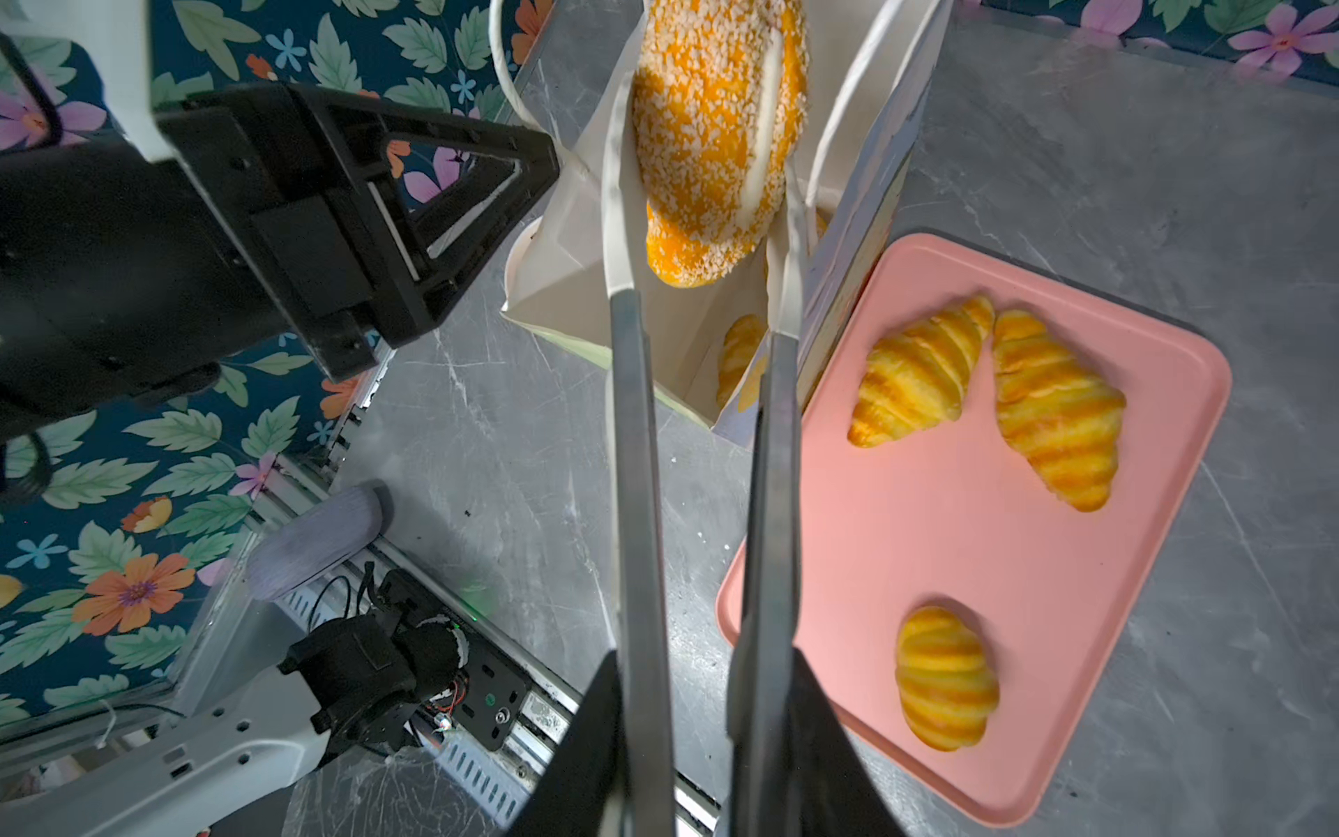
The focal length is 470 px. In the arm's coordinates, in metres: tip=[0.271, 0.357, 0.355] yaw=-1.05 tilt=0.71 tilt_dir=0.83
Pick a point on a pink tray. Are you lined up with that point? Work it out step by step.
Pink tray: at (932, 515)
Going straight down, the gripper lands at: (695, 672)
Gap right in the image ≈ 0.111 m
Gap up in the image ≈ 0.023 m
Image right, in the arm's axes = (cos(yaw), sin(yaw)) = (cos(-1.05), sin(-1.05)) = (0.498, -0.867)
Image up, in the arm's axes = (-sin(yaw), cos(yaw)) = (0.867, 0.498)
Move = gap right × image right + gap up × image up = 0.111 × (0.498, -0.867) + 0.023 × (0.867, 0.498) = (0.075, -0.085) m
New position = tip + move = (0.271, 0.357) + (0.075, -0.085) = (0.346, 0.272) m
Length of the move = √(0.075² + (-0.085)²) = 0.113 m
Lined up (within 0.02 m)? 0.113 ≥ 0.02, so no
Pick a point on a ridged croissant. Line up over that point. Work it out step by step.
Ridged croissant: at (923, 361)
Going straight down, the gripper lands at: (695, 672)
Gap right in the image ≈ 0.107 m
Gap up in the image ≈ 0.134 m
Image right, in the arm's axes = (cos(yaw), sin(yaw)) = (cos(-1.05), sin(-1.05)) = (0.498, -0.867)
Image up, in the arm's axes = (-sin(yaw), cos(yaw)) = (0.867, 0.498)
Move = gap right × image right + gap up × image up = 0.107 × (0.498, -0.867) + 0.134 × (0.867, 0.498) = (0.169, -0.026) m
New position = tip + move = (0.271, 0.357) + (0.169, -0.026) = (0.440, 0.331) m
Length of the move = √(0.169² + (-0.026)²) = 0.171 m
Lined up before moving (within 0.02 m)? 0.171 ≥ 0.02, so no
